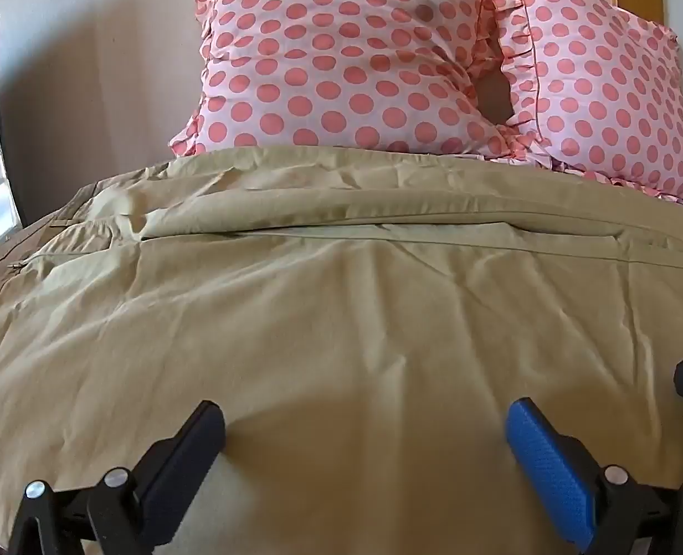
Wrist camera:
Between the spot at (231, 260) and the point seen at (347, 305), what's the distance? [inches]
roughly 3.4 inches
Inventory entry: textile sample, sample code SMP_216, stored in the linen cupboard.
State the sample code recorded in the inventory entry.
The sample code is SMP_216.
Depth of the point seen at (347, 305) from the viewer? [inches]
Looks like 6.6 inches.
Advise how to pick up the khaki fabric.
Pinch a raised fold and lift gently.
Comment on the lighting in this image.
The lighting is soft and fairly dim, with a shadowed area on the wall at the left.
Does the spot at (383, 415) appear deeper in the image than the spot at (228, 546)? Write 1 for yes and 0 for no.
1
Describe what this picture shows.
A wrinkled piece of khaki fabric is spread out in front of two pink polka-dot pillows with ruffled edges, with two gripper fingers, one black and one blue, at the bottom of the view.
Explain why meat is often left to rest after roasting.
Resting helps the meat hold on to its juices when it is sliced.
